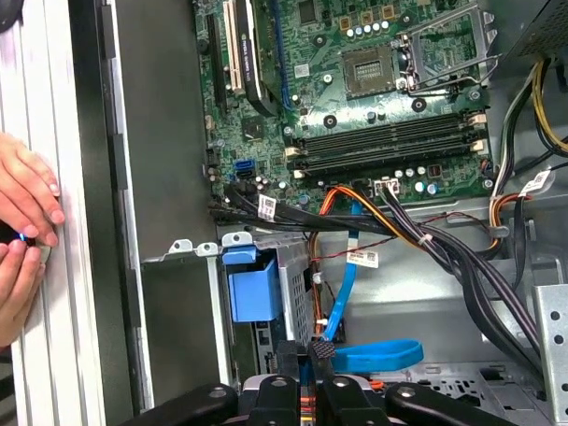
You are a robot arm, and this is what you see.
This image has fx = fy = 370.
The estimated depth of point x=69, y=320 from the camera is 0.420 m.
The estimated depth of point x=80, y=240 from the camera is 0.420 m.
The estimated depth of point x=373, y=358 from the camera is 0.165 m.
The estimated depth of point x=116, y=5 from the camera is 0.217 m.
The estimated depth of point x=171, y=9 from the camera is 0.320 m.
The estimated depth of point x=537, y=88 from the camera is 0.273 m.
